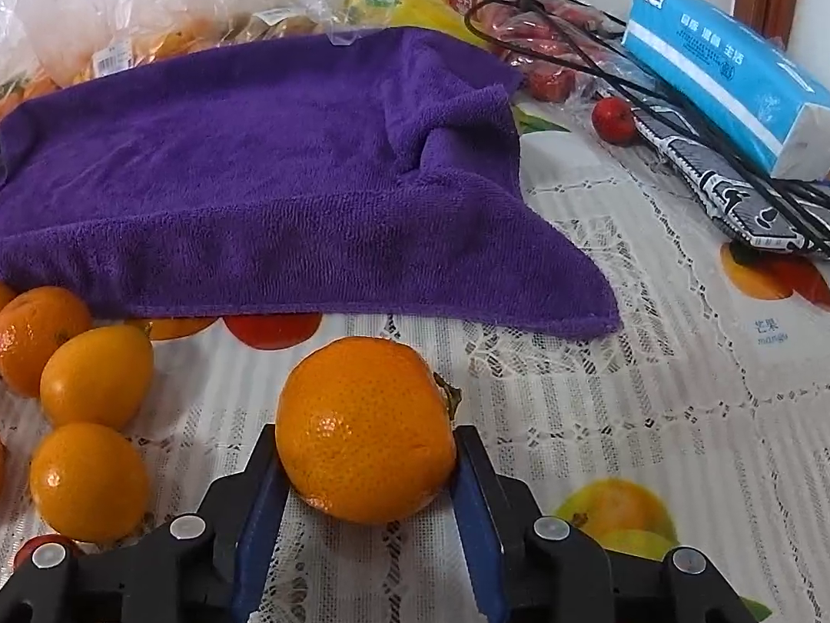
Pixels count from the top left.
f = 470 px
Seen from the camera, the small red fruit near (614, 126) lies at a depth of 224 millimeters.
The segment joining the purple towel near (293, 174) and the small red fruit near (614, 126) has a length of 177 millimeters.
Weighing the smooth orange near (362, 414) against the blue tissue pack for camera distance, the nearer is the smooth orange.
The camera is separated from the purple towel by 214 millimeters.
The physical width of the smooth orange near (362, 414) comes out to 38 millimeters.
